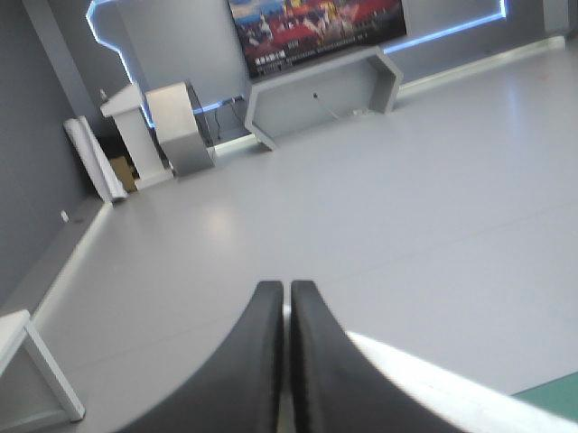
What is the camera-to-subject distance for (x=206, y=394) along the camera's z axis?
0.068 meters

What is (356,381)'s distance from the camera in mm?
72

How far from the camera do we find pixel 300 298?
104 millimetres

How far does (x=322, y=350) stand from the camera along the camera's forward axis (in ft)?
0.269

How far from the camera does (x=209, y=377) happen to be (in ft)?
0.242

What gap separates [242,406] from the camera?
6.5cm
